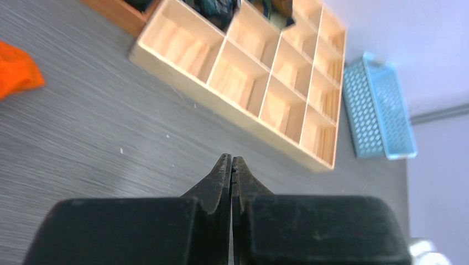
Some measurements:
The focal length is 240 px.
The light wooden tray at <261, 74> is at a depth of 469 mm.
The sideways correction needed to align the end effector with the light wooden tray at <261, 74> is 56 mm right.
